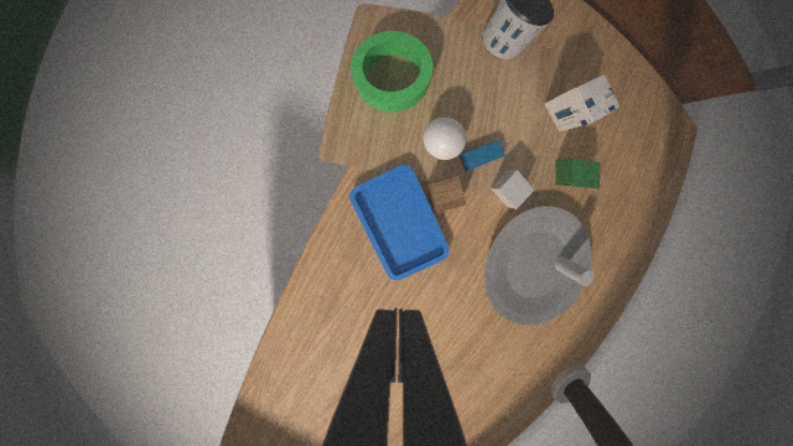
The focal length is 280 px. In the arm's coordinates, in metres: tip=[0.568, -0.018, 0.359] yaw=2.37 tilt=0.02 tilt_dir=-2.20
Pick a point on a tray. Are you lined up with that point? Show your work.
Tray: pixel (399, 222)
Where the gripper would land: (400, 220)
Error right in the picture ≈ -0.001 m
Error up in the picture ≈ -0.003 m
Picture right, in the arm's axes = (cos(yaw), sin(yaw)) = (cos(2.37), sin(2.37)) = (-0.717, 0.697)
Picture up, in the arm's axes = (-sin(yaw), cos(yaw)) = (-0.697, -0.717)
Move = error right × picture right + error up × picture up = -0.001 × (-0.717, 0.697) + (-0.003) × (-0.697, -0.717) = (0.003, 0.001) m
Target = tip + move = (0.568, -0.018) + (0.003, 0.001) = (0.571, -0.017) m
Distance to move = √(0.003² + 0.001²) = 0.003 m
Lined up (within 0.02 m)? 0.003 < 0.02, so yes
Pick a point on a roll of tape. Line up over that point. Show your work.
Roll of tape: pixel (388, 48)
Where the gripper would land: (400, 220)
Error right in the picture ≈ -0.022 m
Error up in the picture ≈ 0.245 m
Picture right, in the arm's axes = (cos(yaw), sin(yaw)) = (cos(2.37), sin(2.37)) = (-0.717, 0.697)
Picture up, in the arm's axes = (-sin(yaw), cos(yaw)) = (-0.697, -0.717)
Move = error right × picture right + error up × picture up = -0.022 × (-0.717, 0.697) + 0.245 × (-0.697, -0.717) = (-0.155, -0.191) m
Target = tip + move = (0.568, -0.018) + (-0.155, -0.191) = (0.413, -0.209) m
Distance to move = √((-0.155)² + (-0.191)²) = 0.246 m
Lined up before moving (within 0.02 m)? 0.246 ≥ 0.02, so no
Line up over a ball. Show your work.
Ball: pixel (444, 138)
Where the gripper would land: (400, 220)
Error right in the picture ≈ 0.051 m
Error up in the picture ≈ 0.110 m
Picture right, in the arm's axes = (cos(yaw), sin(yaw)) = (cos(2.37), sin(2.37)) = (-0.717, 0.697)
Picture up, in the arm's axes = (-sin(yaw), cos(yaw)) = (-0.697, -0.717)
Move = error right × picture right + error up × picture up = 0.051 × (-0.717, 0.697) + 0.110 × (-0.697, -0.717) = (-0.113, -0.043) m
Target = tip + move = (0.568, -0.018) + (-0.113, -0.043) = (0.455, -0.061) m
Distance to move = √((-0.113)² + (-0.043)²) = 0.121 m
Lined up before moving (within 0.02 m)? 0.121 ≥ 0.02, so no
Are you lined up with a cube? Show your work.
Cube: pixel (446, 193)
Where the gripper would land: (400, 220)
Error right in the picture ≈ 0.059 m
Error up in the picture ≈ 0.040 m
Picture right, in the arm's axes = (cos(yaw), sin(yaw)) = (cos(2.37), sin(2.37)) = (-0.717, 0.697)
Picture up, in the arm's axes = (-sin(yaw), cos(yaw)) = (-0.697, -0.717)
Move = error right × picture right + error up × picture up = 0.059 × (-0.717, 0.697) + 0.040 × (-0.697, -0.717) = (-0.070, 0.012) m
Target = tip + move = (0.568, -0.018) + (-0.070, 0.012) = (0.498, -0.006) m
Distance to move = √((-0.070)² + 0.012²) = 0.071 m
Lined up (within 0.02 m)? 0.071 ≥ 0.02, so no
